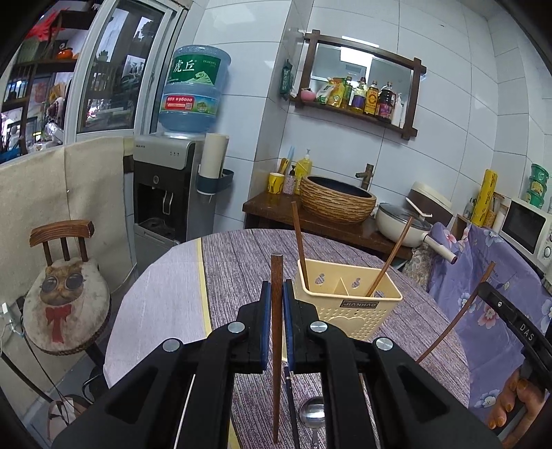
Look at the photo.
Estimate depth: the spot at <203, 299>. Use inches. Around 14.5 in.
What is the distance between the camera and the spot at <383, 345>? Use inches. Around 2.4 in.
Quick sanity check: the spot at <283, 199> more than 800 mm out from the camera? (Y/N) Y.
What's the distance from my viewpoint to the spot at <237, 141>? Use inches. Around 35.0 in.
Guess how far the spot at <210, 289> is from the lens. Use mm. Around 398 mm.
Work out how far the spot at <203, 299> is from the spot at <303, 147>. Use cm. Around 109.4 cm.
